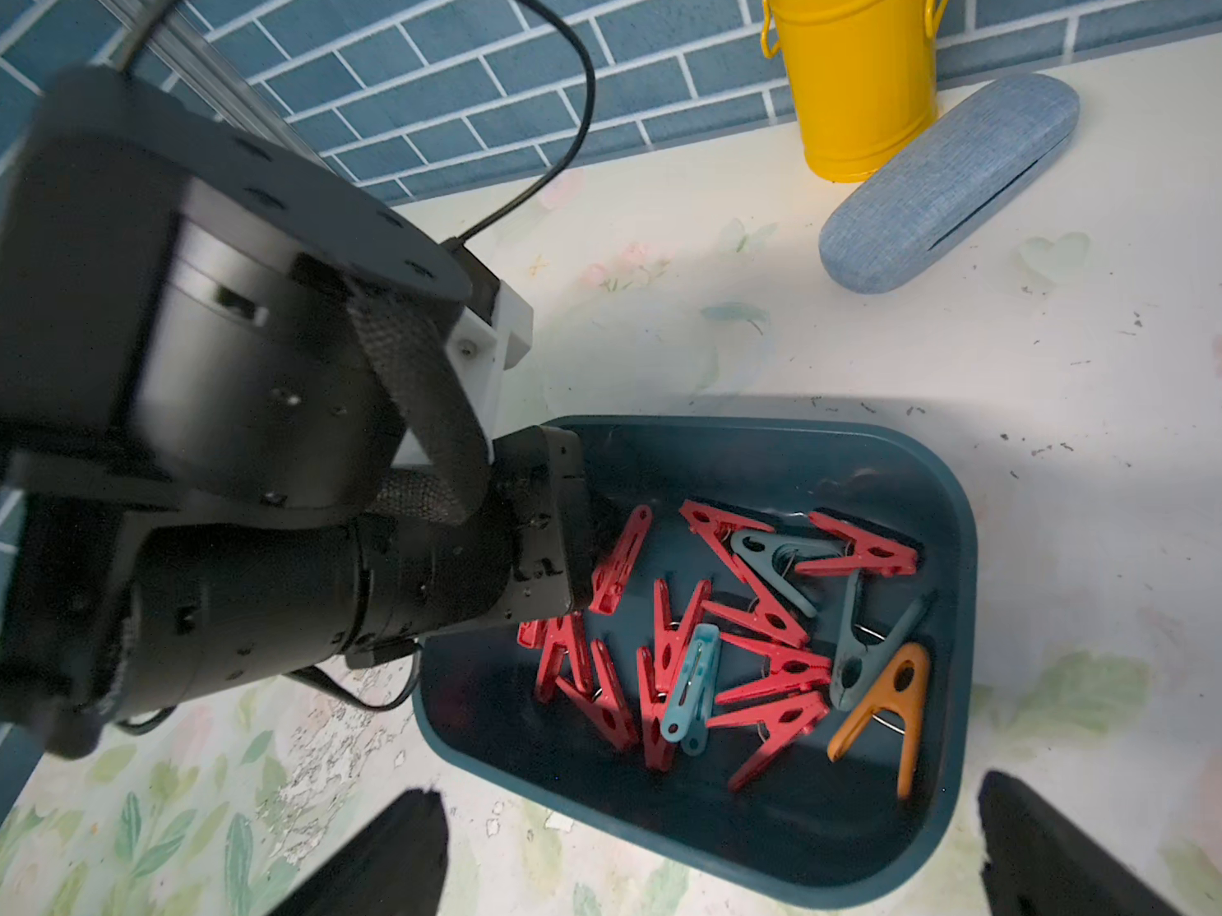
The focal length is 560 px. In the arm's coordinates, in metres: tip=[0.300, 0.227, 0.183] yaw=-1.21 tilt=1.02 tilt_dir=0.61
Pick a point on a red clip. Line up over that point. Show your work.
Red clip: pixel (789, 715)
Spot straight below the gripper: (847, 816)
Offset right in the image ≈ -0.021 m
Offset up in the image ≈ 0.038 m
Image right, in the arm's axes = (cos(yaw), sin(yaw)) = (cos(-1.21), sin(-1.21)) = (0.353, -0.936)
Image up, in the arm's axes = (-sin(yaw), cos(yaw)) = (0.936, 0.353)
Move = offset right * image right + offset up * image up = -0.021 * (0.353, -0.936) + 0.038 * (0.936, 0.353) = (0.028, 0.033) m
Goal = tip + move = (0.300, 0.227) + (0.028, 0.033) = (0.328, 0.260) m
Length of the move = sqrt(0.028^2 + 0.033^2) = 0.043 m
Lined up before the move (within 0.02 m)? 0.043 >= 0.02, so no
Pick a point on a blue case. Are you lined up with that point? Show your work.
Blue case: pixel (981, 154)
Spot straight below the gripper: (847, 816)
Offset right in the image ≈ 0.115 m
Offset up in the image ≈ 0.306 m
Image right, in the arm's axes = (cos(yaw), sin(yaw)) = (cos(-1.21), sin(-1.21)) = (0.353, -0.936)
Image up, in the arm's axes = (-sin(yaw), cos(yaw)) = (0.936, 0.353)
Move = offset right * image right + offset up * image up = 0.115 * (0.353, -0.936) + 0.306 * (0.936, 0.353) = (0.327, 0.000) m
Goal = tip + move = (0.300, 0.227) + (0.327, 0.000) = (0.627, 0.227) m
Length of the move = sqrt(0.327^2 + 0.000^2) = 0.327 m
Lined up (within 0.02 m)? 0.327 >= 0.02, so no
